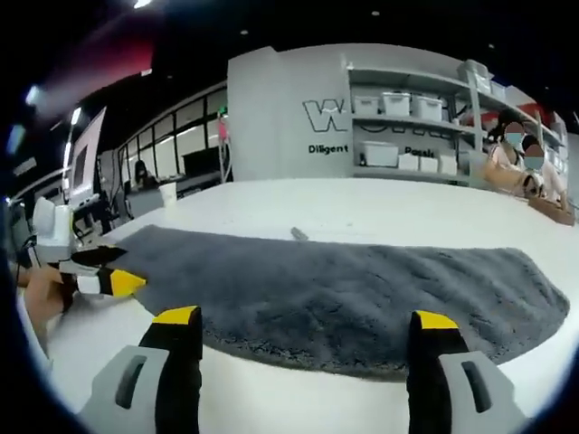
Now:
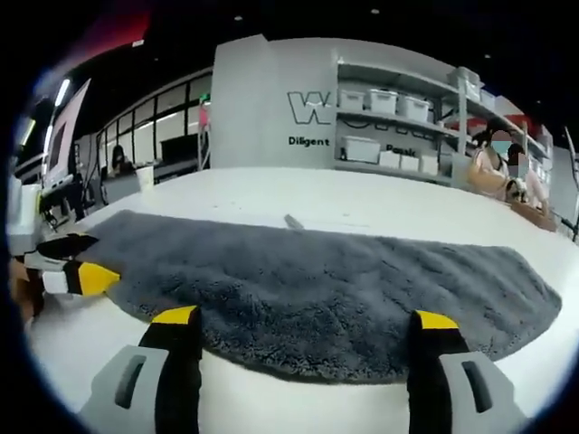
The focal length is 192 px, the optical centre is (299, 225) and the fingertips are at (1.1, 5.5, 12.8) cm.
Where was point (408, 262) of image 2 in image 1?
[398, 269]
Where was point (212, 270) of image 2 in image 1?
[223, 278]
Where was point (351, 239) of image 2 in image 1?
[347, 248]
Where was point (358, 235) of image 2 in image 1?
[353, 244]
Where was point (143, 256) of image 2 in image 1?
[165, 264]
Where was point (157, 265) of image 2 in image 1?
[178, 272]
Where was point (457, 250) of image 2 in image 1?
[454, 255]
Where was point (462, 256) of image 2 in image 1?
[458, 261]
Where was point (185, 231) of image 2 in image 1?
[203, 245]
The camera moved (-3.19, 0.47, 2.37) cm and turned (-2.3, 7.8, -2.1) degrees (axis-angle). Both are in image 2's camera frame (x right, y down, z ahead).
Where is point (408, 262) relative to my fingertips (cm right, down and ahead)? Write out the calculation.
Match in image 1: (398, 269)
Lens distortion: too large to triangulate
Depth by eye ≈ 16.7 cm
Right of the camera ≈ 10.8 cm
Down from the camera ≈ 3.7 cm
Offset = (right, down, depth) − fingertips = (10.8, 3.7, 16.7) − (1.1, 5.5, 12.8) = (9.7, -1.8, 3.9) cm
Between the fingers? no
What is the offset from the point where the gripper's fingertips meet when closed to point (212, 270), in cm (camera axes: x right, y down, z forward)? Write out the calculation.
Match in image 1: (223, 278)
Lens distortion: small
With the camera's turn undone = (223, 278) rotated by (2.3, -7.8, 2.1) degrees = (190, 270)
Disparity in x = 190 − 212 = -22 px
Pixels from centre = 190 − 299 = -109 px
Depth = (focal length × move right − pixels from centre × move ahead) ÷ disparity = (192 × (-3.19) − (-109) × 2.37) ÷ (-22) = (-612.48 − (-258.33)) ÷ (-22) = -354.15 ÷ (-22) = 16.1 cm
Right of the camera ≈ -8.1 cm
Down from the camera ≈ 4.2 cm
Offset = (right, down, depth) − fingertips = (-8.1, 4.2, 16.1) − (1.1, 5.5, 12.8) = (-9.2, -1.3, 3.3) cm
Between the fingers? no
